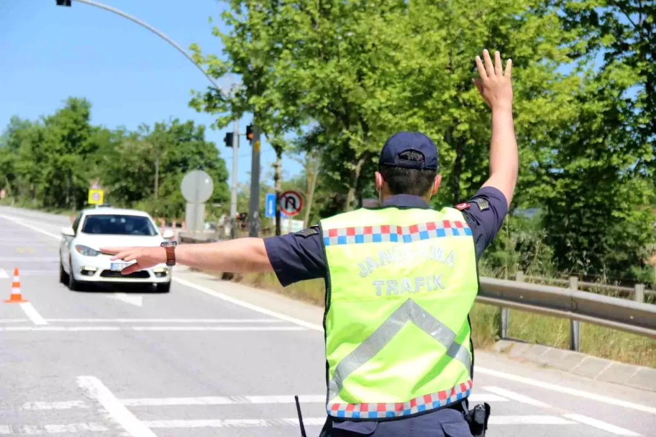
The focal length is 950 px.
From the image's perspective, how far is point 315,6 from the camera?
24.3 meters

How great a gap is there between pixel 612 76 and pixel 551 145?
4.25m

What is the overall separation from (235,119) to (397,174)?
2109 centimetres

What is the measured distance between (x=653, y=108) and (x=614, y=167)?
10.6ft

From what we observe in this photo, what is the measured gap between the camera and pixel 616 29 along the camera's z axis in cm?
3006

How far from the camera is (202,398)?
7867mm

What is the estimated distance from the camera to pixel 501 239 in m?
24.8

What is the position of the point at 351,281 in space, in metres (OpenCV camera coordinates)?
(0.07, 0.19, 2.82)

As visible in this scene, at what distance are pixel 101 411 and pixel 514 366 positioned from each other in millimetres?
4716

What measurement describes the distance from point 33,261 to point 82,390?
1907 centimetres

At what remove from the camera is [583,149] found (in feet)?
102

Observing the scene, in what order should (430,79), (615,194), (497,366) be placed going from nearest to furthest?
(497,366), (430,79), (615,194)

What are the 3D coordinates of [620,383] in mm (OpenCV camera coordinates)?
(2821, 1591, 9133)

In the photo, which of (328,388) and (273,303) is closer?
(328,388)

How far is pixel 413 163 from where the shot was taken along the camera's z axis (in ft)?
9.57

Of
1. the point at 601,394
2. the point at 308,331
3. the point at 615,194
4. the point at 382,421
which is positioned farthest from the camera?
the point at 615,194

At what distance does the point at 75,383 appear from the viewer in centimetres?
845

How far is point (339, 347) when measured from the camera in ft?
9.22

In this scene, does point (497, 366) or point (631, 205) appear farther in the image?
point (631, 205)

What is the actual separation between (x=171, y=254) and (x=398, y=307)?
2.41ft

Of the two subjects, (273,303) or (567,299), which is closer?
(567,299)

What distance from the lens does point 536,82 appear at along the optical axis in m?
20.6

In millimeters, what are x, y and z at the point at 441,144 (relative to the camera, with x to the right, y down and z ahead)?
(2796, -1810, 23250)
